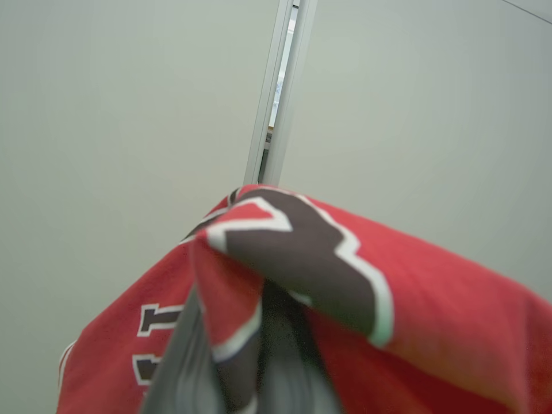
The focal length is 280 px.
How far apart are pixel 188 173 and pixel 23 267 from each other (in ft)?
1.193

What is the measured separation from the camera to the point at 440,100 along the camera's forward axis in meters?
0.701

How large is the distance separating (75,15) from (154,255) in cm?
46.3

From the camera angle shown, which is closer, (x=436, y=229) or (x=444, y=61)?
(x=444, y=61)

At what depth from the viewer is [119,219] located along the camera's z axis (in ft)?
1.723

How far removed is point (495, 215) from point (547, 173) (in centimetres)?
21.8

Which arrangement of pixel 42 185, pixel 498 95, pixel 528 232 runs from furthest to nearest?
pixel 528 232 > pixel 498 95 > pixel 42 185

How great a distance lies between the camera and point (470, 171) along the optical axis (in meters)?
0.764

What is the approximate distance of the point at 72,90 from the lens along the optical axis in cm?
46.3

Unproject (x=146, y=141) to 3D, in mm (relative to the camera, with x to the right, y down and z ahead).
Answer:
(-250, -126, 519)

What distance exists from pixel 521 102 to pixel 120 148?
994 millimetres

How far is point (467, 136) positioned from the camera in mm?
743

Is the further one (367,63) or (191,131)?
(367,63)

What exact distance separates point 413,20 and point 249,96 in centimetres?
41.2

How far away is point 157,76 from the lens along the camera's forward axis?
507 mm

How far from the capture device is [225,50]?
539 mm

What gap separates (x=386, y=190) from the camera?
0.701 metres

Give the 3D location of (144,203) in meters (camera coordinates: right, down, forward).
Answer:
(-0.262, -0.006, 0.536)

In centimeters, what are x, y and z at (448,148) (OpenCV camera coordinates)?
(42.3, -14.6, 73.2)

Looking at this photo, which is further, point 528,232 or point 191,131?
point 528,232

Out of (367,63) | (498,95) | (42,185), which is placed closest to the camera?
(42,185)

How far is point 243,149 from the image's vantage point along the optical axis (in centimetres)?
58.5

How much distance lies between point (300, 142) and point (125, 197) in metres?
0.378
